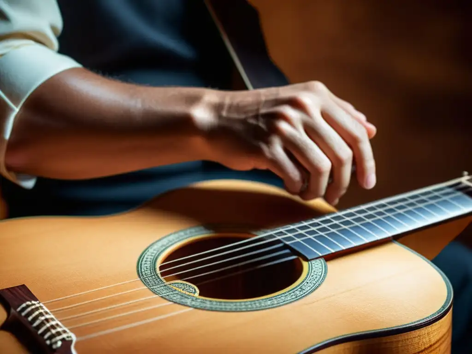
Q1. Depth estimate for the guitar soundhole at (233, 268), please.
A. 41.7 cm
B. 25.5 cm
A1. A

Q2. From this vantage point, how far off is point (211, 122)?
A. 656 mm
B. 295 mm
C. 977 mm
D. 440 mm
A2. D

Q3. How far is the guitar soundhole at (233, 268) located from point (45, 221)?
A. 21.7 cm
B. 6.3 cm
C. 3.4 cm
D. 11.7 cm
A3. D

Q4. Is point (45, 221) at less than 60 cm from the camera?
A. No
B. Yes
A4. B

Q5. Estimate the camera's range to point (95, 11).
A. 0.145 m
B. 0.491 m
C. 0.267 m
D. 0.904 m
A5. B

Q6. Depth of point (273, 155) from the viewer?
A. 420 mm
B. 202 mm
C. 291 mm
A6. A

